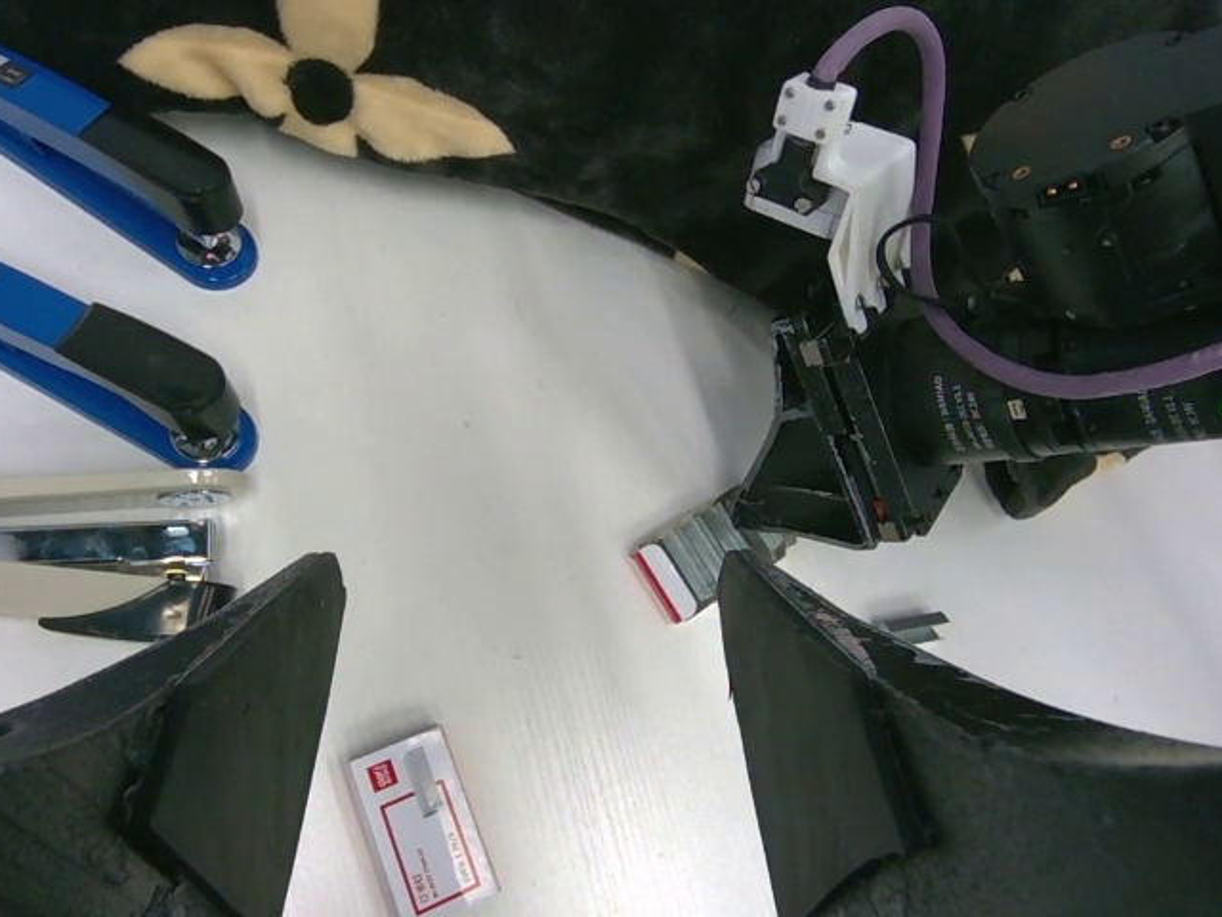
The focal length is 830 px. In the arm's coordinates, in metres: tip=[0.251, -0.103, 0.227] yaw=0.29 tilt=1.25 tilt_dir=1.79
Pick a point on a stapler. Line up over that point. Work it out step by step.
Stapler: pixel (130, 170)
Spot straight below the gripper: (418, 685)
Offset right in the image: about -0.132 m
Offset up in the image: about 0.196 m
Image right, in the arm's axes = (cos(yaw), sin(yaw)) = (cos(0.29), sin(0.29)) = (0.958, 0.286)
Image up, in the arm's axes = (-sin(yaw), cos(yaw)) = (-0.286, 0.958)
Move = offset right * image right + offset up * image up = -0.132 * (0.958, 0.286) + 0.196 * (-0.286, 0.958) = (-0.183, 0.150) m
New position = tip + move = (0.251, -0.103) + (-0.183, 0.150) = (0.068, 0.047) m
Distance to move = sqrt((-0.183)^2 + 0.150^2) = 0.237 m
Lined up before moving (within 0.02 m)? 0.237 >= 0.02, so no
